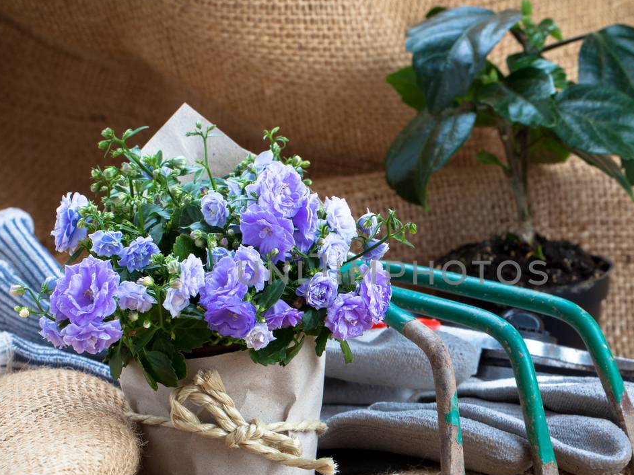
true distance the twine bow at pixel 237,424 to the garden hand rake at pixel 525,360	135 mm
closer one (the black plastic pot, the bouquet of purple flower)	The bouquet of purple flower
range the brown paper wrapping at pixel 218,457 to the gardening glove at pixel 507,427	139 mm
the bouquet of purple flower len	171 mm
